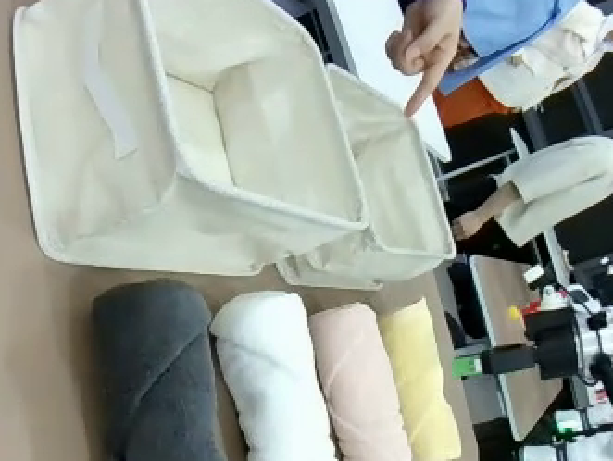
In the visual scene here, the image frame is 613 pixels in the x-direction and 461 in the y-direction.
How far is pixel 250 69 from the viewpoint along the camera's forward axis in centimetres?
68.2

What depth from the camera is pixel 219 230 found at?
508mm

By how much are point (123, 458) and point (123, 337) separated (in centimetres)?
7.9

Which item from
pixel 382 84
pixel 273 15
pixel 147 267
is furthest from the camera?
pixel 382 84

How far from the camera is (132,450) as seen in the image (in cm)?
39.8

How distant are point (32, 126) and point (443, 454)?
2.121 ft

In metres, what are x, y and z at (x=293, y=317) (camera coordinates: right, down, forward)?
(-0.011, 0.072, 0.556)

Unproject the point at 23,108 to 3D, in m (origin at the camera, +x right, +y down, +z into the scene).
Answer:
(-0.206, -0.095, 0.462)

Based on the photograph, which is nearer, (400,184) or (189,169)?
(189,169)

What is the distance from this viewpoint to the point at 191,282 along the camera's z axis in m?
0.576

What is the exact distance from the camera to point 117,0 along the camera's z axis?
0.439 m

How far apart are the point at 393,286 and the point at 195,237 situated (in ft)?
1.844

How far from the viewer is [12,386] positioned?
1.243 feet

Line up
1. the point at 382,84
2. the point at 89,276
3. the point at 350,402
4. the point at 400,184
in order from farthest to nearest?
the point at 382,84, the point at 400,184, the point at 350,402, the point at 89,276

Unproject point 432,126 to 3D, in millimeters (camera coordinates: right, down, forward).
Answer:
(326, -273, 1719)

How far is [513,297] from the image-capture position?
237.2 cm

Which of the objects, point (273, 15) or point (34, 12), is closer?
point (34, 12)

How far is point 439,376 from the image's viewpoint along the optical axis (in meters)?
0.868

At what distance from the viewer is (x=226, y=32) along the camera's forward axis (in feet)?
2.010

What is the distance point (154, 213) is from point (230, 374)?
0.180 meters

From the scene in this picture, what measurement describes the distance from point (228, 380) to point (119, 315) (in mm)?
149

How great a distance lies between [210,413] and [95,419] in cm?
8.0

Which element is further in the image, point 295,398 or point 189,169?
point 295,398
